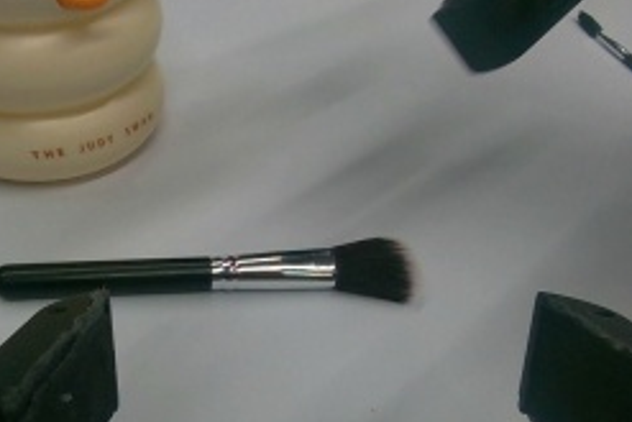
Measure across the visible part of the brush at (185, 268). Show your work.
Real span ≈ 14.8 cm
Edge pixels: (4, 266), (410, 271)
Apparent span = sqrt((410 - 4)^2 + (271 - 266)^2) = 406 px
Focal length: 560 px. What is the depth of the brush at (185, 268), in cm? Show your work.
Depth = focal length * real span / apparent span = 560 * 14.8 / 406 = 20.4 cm
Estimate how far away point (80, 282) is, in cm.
19.3
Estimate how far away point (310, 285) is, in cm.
21.1
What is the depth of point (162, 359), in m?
0.19
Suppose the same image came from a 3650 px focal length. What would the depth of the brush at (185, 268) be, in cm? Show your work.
Depth = focal length * real span / apparent span = 3650 * 14.8 / 406 = 133.1 cm
